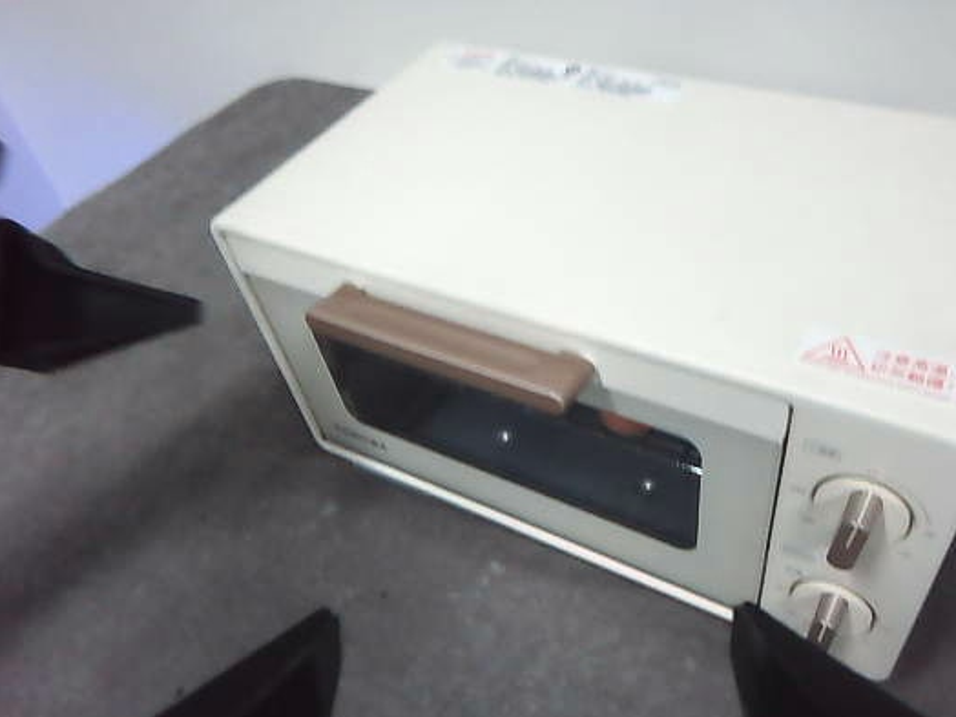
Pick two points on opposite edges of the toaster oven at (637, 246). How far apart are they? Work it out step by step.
Actual size ≈ 26.9 cm
Opposite edges: (523, 534), (703, 83)
Apparent size = sqrt((703 - 523)^2 + (534 - 83)^2) = 486 px
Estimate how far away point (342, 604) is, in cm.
49.2
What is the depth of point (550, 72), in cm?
47.4
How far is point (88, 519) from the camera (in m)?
0.557
